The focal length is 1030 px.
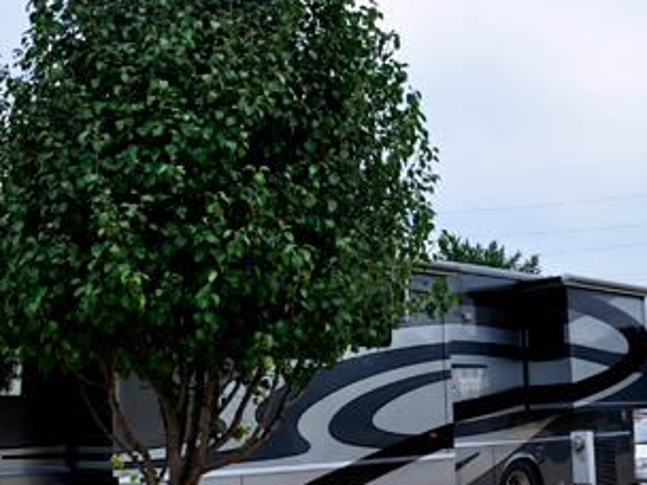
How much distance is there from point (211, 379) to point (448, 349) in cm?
499

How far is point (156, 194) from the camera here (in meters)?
5.30

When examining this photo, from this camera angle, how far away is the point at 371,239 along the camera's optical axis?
5.98 meters

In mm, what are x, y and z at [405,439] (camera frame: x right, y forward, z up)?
(788, 9815, -1894)

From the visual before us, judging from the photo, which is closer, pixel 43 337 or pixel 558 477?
pixel 43 337

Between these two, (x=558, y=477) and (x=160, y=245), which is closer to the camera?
(x=160, y=245)

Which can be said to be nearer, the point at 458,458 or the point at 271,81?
the point at 271,81

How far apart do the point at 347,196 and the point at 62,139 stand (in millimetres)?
1600

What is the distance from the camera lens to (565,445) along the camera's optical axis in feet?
41.4

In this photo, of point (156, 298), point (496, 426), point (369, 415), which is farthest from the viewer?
point (496, 426)

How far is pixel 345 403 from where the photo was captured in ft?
30.7

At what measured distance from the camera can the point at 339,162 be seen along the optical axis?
5.81 metres

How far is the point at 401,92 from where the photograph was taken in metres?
6.16

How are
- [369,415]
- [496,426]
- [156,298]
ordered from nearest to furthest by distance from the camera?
[156,298] < [369,415] < [496,426]

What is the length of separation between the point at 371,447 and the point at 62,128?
4.94 metres

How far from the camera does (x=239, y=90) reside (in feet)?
17.6

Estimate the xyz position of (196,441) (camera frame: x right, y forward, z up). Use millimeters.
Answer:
(-770, 6213, -1210)

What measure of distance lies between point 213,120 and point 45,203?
40.8 inches

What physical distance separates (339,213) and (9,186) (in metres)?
1.81

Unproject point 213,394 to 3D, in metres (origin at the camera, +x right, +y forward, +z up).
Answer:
(-0.63, 5.91, -0.88)

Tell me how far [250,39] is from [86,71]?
3.05ft

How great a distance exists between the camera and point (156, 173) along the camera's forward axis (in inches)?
205

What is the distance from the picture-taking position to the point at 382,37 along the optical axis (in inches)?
241
